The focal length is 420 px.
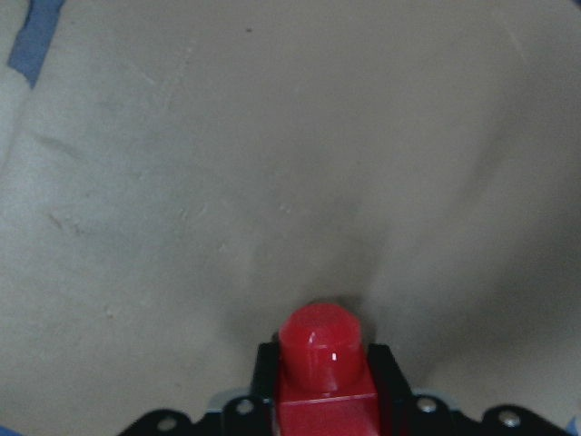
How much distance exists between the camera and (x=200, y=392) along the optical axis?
0.16m

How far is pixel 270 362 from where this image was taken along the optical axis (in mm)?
141

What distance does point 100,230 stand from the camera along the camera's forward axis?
14.7 centimetres

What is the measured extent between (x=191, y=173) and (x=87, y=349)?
0.258 feet

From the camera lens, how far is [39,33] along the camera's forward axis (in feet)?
0.43

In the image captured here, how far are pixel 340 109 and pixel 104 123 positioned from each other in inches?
3.03

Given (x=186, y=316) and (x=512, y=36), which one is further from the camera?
(x=186, y=316)

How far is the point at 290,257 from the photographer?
149 mm

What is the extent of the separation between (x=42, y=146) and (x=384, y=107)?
0.11m

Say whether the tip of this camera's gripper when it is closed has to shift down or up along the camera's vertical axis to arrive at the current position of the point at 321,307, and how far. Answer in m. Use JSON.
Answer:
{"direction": "up", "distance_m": 0.027}

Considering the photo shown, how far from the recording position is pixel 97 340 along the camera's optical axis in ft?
0.52

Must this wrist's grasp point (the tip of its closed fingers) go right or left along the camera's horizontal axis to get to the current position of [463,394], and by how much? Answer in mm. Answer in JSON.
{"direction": "right", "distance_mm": 54}

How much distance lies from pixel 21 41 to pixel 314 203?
0.11 metres

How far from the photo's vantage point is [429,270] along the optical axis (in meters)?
0.15

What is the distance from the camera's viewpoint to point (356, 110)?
137mm

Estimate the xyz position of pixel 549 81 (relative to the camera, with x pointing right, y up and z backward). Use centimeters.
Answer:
(8.2, 4.4, -13.4)

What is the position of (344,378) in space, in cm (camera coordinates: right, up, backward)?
(1.6, -5.0, -13.1)

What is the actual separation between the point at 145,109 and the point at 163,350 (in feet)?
0.29

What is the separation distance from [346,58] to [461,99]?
0.129ft

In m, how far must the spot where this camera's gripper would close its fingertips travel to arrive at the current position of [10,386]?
0.12

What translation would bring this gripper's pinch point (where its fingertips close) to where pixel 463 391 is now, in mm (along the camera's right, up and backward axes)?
(54, -10, -3)

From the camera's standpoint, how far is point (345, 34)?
0.13m

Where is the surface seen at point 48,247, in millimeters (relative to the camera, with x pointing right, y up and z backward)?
(-86, -10, -148)
